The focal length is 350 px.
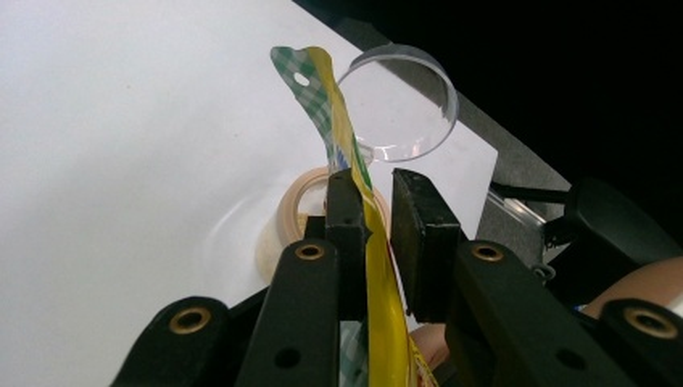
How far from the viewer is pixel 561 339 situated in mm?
52

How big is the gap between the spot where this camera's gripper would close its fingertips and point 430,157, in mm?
332

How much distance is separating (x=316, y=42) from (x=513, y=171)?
1333 millimetres

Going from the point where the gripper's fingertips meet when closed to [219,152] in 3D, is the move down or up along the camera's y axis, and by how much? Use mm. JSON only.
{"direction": "up", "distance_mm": 40}

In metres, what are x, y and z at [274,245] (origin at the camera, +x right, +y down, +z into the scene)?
(-0.058, 0.045, 0.302)

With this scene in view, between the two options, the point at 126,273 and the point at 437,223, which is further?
the point at 126,273

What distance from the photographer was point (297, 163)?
350mm

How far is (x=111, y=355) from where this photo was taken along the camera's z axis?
0.233 metres

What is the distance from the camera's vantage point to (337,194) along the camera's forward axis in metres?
0.099

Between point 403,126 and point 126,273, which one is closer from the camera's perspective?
point 403,126

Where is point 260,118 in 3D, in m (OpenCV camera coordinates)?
(-0.083, -0.076, 0.355)

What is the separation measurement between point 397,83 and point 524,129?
125.2cm

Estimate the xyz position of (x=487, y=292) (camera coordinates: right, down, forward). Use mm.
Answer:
(26, 18, 62)

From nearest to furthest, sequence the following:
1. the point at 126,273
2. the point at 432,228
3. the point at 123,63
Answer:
the point at 432,228 → the point at 126,273 → the point at 123,63

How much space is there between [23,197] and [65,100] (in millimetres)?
88

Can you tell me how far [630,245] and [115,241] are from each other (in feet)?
1.585

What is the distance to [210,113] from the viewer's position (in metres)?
0.335

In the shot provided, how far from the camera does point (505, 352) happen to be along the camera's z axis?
5.3 cm

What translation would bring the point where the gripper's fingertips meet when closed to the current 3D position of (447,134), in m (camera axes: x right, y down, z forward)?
(0.057, -0.039, 0.110)

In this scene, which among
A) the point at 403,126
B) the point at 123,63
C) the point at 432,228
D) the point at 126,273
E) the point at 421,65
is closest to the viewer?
the point at 432,228

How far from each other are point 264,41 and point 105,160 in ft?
0.706

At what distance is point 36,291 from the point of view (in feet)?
0.758

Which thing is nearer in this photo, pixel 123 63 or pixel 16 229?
pixel 16 229

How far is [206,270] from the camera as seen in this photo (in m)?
0.278

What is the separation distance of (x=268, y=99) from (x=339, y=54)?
0.415 feet

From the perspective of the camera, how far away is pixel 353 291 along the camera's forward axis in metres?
0.085

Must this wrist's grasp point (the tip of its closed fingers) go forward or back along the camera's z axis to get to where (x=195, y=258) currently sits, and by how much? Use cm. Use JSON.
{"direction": "forward", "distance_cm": 16.6}
